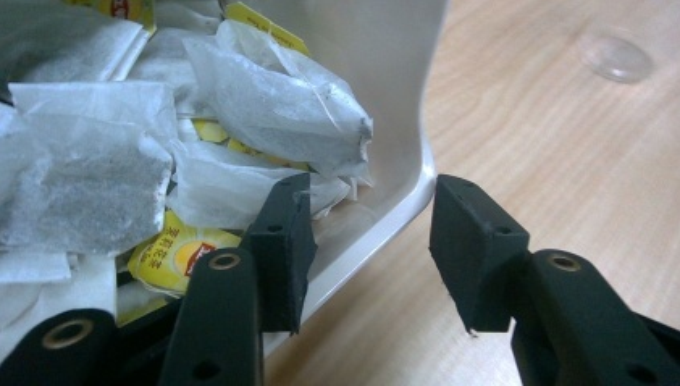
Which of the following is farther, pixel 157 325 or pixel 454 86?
pixel 454 86

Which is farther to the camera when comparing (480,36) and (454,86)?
(480,36)

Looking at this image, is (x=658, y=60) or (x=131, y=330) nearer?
(x=131, y=330)

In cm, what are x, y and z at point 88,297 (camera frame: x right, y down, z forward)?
(-5.9, 2.4, 8.1)

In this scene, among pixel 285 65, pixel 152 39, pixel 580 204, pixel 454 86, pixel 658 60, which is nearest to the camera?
pixel 285 65

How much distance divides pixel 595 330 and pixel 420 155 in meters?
0.07

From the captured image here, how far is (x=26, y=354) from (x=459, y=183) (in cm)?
9.4

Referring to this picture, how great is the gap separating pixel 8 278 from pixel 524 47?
0.887 ft

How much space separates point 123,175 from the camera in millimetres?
95

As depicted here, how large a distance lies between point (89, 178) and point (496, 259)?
0.331ft

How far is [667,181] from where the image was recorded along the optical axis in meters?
0.18

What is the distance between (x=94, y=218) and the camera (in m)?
0.09

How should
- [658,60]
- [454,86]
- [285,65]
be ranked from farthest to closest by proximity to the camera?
[658,60] → [454,86] → [285,65]

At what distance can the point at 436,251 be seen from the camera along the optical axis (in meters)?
0.10

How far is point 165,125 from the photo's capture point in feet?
0.35

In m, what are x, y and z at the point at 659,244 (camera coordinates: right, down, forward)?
(0.148, 0.024, 0.160)

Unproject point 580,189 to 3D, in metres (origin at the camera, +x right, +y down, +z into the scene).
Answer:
(0.120, -0.002, 0.174)

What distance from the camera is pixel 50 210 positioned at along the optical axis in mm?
86

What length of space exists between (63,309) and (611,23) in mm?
337

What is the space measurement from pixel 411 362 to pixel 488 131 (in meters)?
0.13

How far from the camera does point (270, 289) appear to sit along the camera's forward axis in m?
0.07

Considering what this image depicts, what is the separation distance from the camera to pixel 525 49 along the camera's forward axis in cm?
22.6

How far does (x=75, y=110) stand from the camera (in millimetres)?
93
